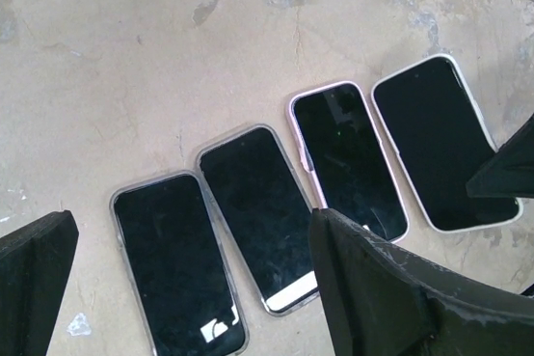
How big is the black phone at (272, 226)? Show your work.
Physical span ≈ 14.8 cm
Endpoints: (231, 138), (306, 298)
Span in the image = √((306 − 231)² + (298 − 138)²) = 177 px
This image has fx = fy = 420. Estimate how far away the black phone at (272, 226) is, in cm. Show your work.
Depth = focal length × physical span ÷ span in the image = 420 × 14.8 ÷ 177 = 35.1 cm
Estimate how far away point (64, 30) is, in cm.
34.0
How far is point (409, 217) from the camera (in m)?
0.386
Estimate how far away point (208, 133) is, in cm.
35.4
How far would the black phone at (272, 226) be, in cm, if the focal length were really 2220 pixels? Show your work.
Depth = focal length × physical span ÷ span in the image = 2220 × 14.8 ÷ 177 = 185.6 cm
